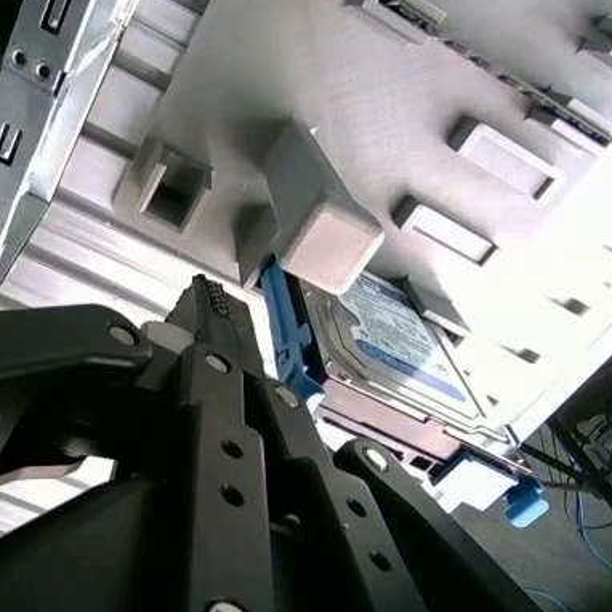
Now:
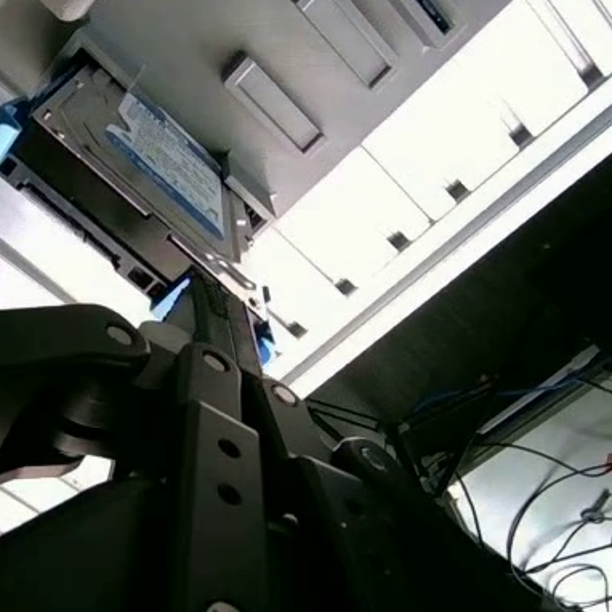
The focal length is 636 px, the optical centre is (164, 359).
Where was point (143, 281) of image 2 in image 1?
[424, 463]
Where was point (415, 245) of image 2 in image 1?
[593, 311]
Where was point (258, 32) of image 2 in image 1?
[420, 177]
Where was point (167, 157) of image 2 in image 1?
[386, 327]
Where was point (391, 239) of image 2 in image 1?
[567, 306]
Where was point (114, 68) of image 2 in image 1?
hidden
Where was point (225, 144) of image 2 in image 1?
[403, 272]
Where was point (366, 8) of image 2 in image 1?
[518, 137]
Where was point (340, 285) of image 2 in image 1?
[523, 355]
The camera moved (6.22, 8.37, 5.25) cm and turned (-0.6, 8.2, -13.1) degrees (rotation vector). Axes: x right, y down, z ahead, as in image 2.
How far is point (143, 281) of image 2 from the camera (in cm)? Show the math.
In image 1: (424, 463)
Lens distortion: small
Without the rotation = (424, 463) rotated by (0.6, -8.2, 13.1) degrees = (296, 495)
Shift in y = 495 - 281 = 214 px
Pixels from centre = 495 - 359 = 136 px
Depth = (focal length × move down - pixels from centre × move ahead) / shift = (636 × 8.37 - 136 × 5.25) / 214 = (5323.32 - 714) / 214 = 4609.32 / 214 = 21.5 cm
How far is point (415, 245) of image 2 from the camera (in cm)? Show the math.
In image 1: (593, 311)
Lens distortion: small
Without the rotation = (593, 311) rotated by (0.6, -8.2, 13.1) degrees = (473, 389)
Shift in y = 389 - 245 = 144 px
Pixels from centre = 389 - 359 = 30 px
Depth = (focal length × move down - pixels from centre × move ahead) / shift = (636 × 8.37 - 30 × 5.25) / 144 = (5323.32 - 157.5) / 144 = 5165.82 / 144 = 35.9 cm
